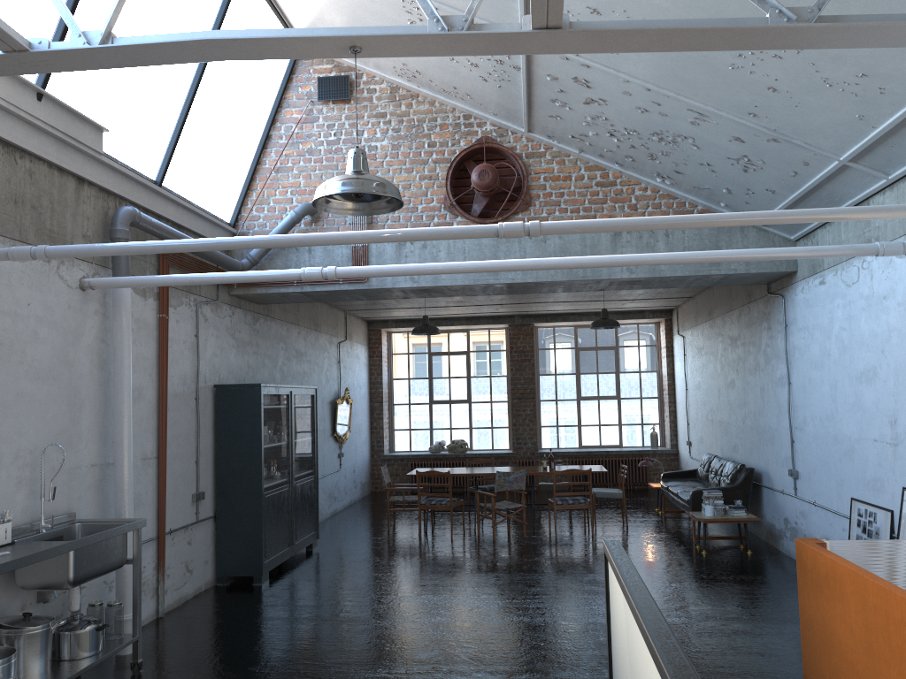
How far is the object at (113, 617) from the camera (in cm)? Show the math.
Opposite edges: (114, 600), (114, 637)
Actual span ≈ 28.8 cm
Apparent span = 637 − 600 = 37 px
Focal length ≈ 780 px
Distance = focal length × actual span / apparent span = 780 × 28.8 / 37 = 607.1 cm
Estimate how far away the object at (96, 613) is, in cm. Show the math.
Opposite edges: (101, 600), (101, 621)
Actual span ≈ 16.6 cm
Apparent span = 621 − 600 = 21 px
Distance = focal length × actual span / apparent span = 780 × 16.6 / 21 = 616.6 cm
